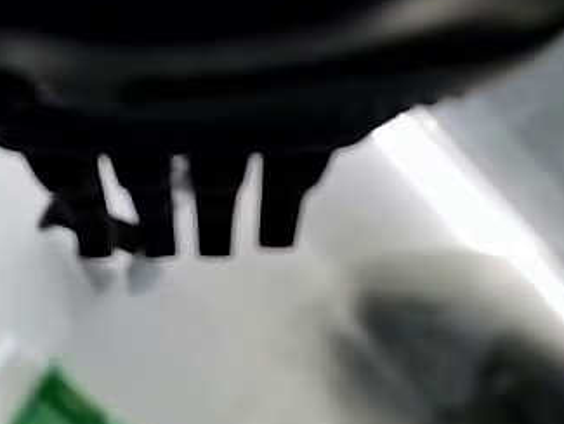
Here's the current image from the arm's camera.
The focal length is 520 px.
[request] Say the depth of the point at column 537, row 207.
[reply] 17.9 centimetres.
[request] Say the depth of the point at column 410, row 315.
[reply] 18.0 centimetres.
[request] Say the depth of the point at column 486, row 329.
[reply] 16.1 centimetres.
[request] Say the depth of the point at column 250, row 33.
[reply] 5.7 centimetres.
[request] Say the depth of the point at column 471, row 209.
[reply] 19.5 centimetres.
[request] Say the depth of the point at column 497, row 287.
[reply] 16.8 centimetres.
